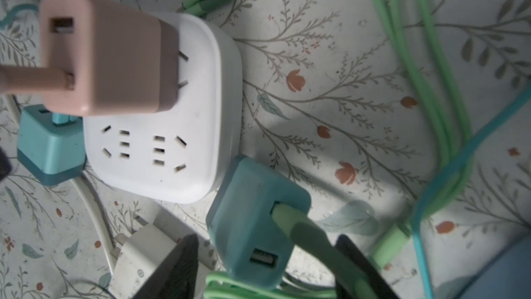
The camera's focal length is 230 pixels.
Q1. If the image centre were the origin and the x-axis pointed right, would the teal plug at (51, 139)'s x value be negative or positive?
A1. Negative

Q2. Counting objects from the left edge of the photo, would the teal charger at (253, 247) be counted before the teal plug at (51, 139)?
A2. No

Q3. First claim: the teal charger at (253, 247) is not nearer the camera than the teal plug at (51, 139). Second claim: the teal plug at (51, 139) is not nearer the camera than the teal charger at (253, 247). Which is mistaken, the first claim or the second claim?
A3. The first claim

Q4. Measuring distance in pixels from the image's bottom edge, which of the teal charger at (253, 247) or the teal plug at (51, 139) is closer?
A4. The teal charger

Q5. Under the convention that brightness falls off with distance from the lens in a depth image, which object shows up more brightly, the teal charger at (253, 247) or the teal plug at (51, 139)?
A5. The teal charger

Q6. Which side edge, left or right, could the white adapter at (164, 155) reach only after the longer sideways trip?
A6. Right

